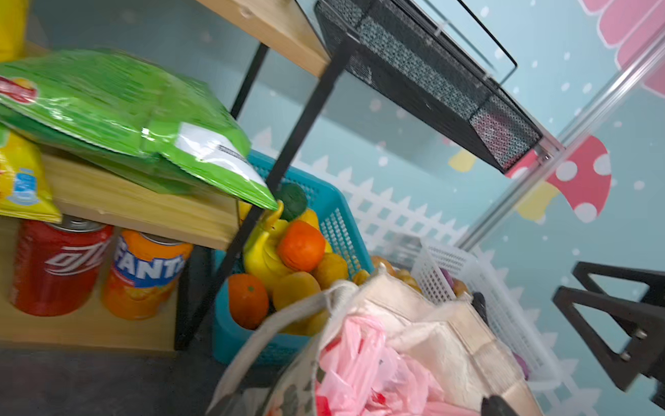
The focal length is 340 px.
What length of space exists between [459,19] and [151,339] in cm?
62.6

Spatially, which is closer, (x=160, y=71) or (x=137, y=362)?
(x=160, y=71)

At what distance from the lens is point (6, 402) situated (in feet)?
0.994

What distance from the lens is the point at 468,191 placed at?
83.6 centimetres

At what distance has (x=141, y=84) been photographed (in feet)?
0.825

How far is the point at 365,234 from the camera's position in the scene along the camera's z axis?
0.828 meters

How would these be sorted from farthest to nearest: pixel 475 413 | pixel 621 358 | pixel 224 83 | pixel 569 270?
pixel 569 270
pixel 224 83
pixel 475 413
pixel 621 358

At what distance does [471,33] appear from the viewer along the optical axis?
590 millimetres

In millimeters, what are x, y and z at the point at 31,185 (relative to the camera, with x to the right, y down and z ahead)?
(-180, -12, 223)

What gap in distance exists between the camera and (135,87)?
0.243m

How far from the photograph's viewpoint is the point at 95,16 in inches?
17.86

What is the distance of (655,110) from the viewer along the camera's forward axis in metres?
0.670

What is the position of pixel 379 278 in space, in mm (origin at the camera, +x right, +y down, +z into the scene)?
(39, 54, 271)

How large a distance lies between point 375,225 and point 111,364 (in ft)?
1.886

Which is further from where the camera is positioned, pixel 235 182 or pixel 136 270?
pixel 136 270

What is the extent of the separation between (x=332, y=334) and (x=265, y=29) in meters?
0.194

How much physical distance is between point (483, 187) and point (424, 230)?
17.9cm

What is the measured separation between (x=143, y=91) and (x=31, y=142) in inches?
2.79

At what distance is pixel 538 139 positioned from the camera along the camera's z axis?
522mm

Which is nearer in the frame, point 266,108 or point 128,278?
point 128,278

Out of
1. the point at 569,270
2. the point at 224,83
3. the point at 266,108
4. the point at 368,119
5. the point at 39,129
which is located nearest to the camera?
the point at 39,129

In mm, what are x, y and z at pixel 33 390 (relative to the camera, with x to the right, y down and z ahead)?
(-259, 150, 317)

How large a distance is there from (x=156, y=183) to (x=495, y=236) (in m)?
0.847
